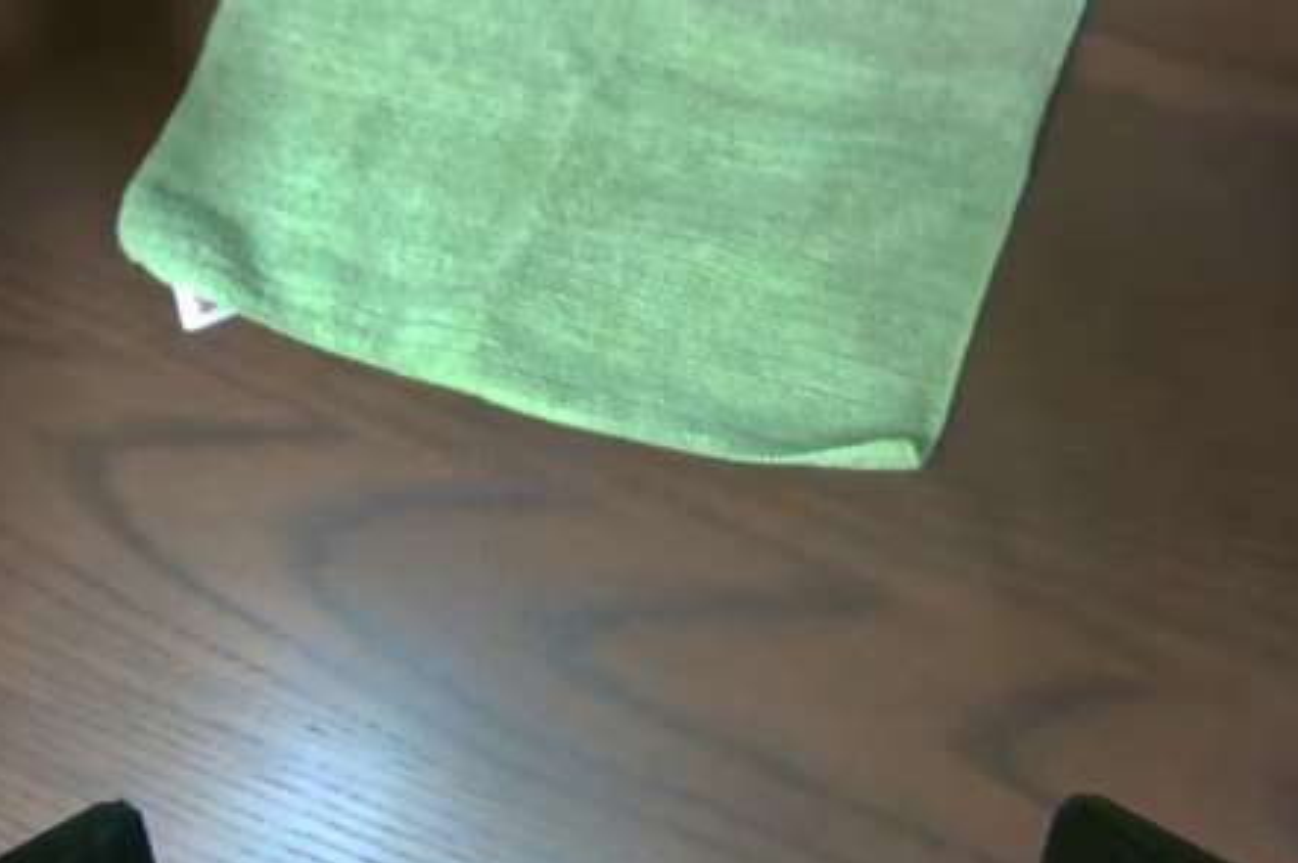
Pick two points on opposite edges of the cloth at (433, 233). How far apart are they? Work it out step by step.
Physical size: about 30.9 cm
Endpoints: (121, 233), (1005, 233)
Size in the image = 1005 - 121 = 884 px
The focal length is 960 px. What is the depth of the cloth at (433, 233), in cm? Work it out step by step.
Depth = focal length * physical size / size in the image = 960 * 30.9 / 884 = 33.6 cm
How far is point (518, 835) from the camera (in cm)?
31.6
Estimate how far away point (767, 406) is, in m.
0.314
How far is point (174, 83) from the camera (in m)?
0.365
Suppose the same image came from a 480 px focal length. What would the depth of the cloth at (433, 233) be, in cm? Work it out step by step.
Depth = focal length * physical size / size in the image = 480 * 30.9 / 884 = 16.8 cm
